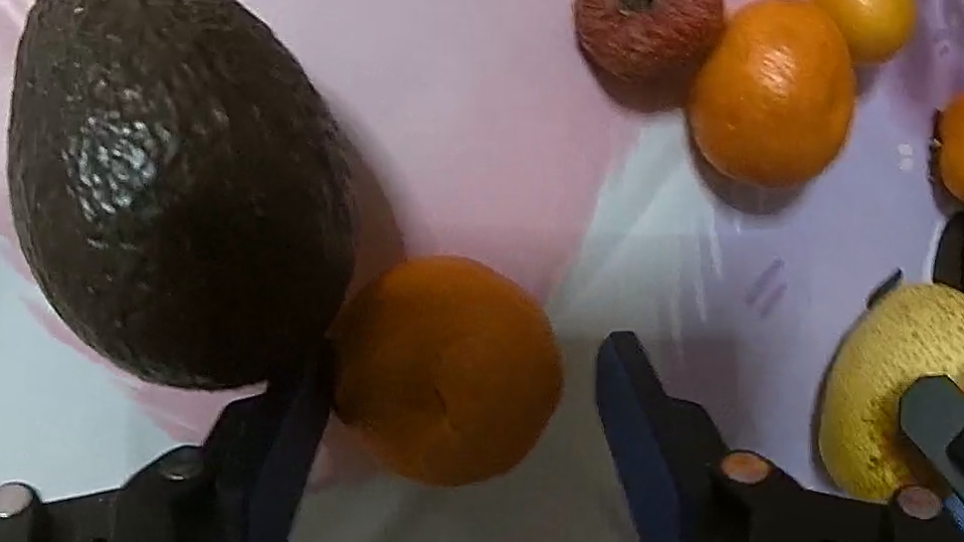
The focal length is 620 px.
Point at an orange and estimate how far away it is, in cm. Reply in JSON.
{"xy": [445, 351], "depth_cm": 10.4}
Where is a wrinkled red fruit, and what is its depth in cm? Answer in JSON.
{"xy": [646, 6], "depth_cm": 11.9}
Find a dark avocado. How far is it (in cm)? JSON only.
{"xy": [177, 165], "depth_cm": 7.6}
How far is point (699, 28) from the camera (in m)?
0.118
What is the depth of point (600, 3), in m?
0.125
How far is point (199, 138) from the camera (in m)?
0.077
